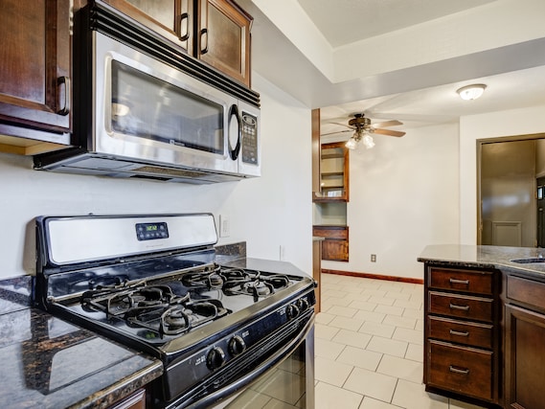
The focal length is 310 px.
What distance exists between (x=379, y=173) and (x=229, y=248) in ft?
12.4

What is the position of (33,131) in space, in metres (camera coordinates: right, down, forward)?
(-0.60, -0.18, 0.80)

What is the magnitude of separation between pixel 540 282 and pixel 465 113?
304 centimetres

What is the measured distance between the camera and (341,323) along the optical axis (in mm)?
3136

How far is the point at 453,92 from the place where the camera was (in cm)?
312

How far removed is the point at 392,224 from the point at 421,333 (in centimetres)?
228

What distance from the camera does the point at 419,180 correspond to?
4.63 metres

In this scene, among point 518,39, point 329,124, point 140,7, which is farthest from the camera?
point 329,124

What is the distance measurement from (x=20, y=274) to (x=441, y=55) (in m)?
2.32

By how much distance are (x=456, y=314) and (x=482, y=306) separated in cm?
15

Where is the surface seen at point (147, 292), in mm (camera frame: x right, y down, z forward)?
(-437, 311, 1107)

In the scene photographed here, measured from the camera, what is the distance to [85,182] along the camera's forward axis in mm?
1209

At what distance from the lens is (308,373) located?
1.29 metres

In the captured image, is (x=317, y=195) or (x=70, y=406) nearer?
(x=70, y=406)

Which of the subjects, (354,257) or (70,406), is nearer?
(70,406)

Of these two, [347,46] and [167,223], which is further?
[347,46]

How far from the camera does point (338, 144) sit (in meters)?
5.21

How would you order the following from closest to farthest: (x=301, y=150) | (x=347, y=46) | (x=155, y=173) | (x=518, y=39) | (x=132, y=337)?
(x=132, y=337), (x=155, y=173), (x=518, y=39), (x=347, y=46), (x=301, y=150)

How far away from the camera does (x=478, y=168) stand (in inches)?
152

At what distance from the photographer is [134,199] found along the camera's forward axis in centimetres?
137

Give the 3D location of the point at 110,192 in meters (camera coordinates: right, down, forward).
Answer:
(-0.66, -0.05, 1.29)

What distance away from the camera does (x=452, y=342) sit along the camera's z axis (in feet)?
5.98

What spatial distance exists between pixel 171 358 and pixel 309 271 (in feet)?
7.56
